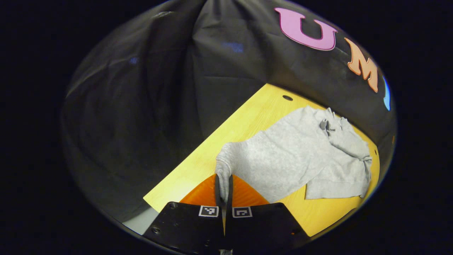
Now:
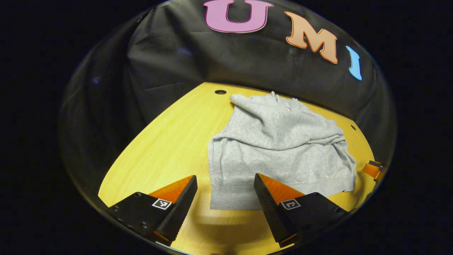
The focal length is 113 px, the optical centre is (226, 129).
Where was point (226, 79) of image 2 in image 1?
[288, 85]
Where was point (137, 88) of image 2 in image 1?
[197, 73]
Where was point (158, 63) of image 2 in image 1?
[227, 54]
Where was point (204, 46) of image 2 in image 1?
[278, 50]
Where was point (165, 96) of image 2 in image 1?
[227, 89]
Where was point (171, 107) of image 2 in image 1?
[249, 103]
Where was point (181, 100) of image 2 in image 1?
[256, 98]
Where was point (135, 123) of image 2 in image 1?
[186, 109]
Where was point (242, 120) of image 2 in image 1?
[317, 130]
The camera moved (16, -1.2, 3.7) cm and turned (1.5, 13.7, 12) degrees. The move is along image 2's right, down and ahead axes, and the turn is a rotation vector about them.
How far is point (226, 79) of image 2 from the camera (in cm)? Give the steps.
In image 1: (288, 85)
Lens distortion: too large to triangulate
Depth ≈ 51.8 cm
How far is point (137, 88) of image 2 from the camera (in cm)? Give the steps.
In image 1: (197, 73)
Lens distortion: too large to triangulate
Depth ≈ 45.3 cm
